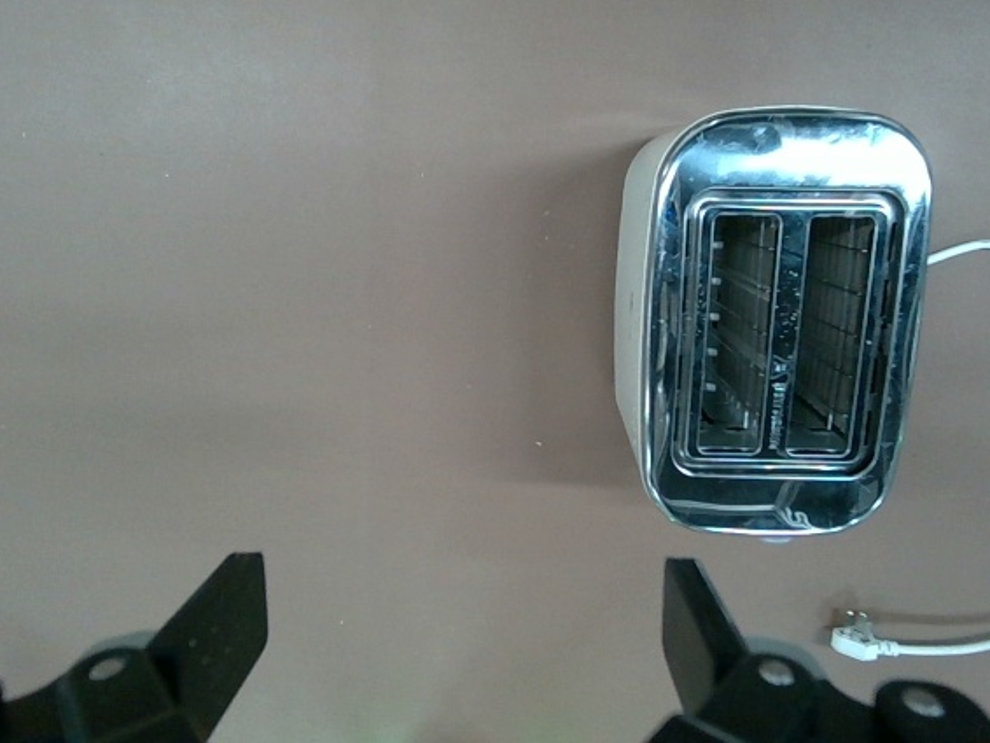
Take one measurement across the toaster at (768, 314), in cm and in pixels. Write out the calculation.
True size ≈ 24.4 cm
Edges: (754, 533), (782, 107)
Size in the image = √((782 - 754)² + (533 - 107)²) = 427 px
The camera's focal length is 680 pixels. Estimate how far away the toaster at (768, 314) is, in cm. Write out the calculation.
Distance = focal length × true size / size in the image = 680 × 24.4 / 427 = 38.9 cm
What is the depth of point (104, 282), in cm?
57.7
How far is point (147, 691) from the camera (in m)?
0.10
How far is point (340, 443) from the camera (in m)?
0.60
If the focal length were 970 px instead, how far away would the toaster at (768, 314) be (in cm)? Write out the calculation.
Distance = focal length × true size / size in the image = 970 × 24.4 / 427 = 55.4 cm
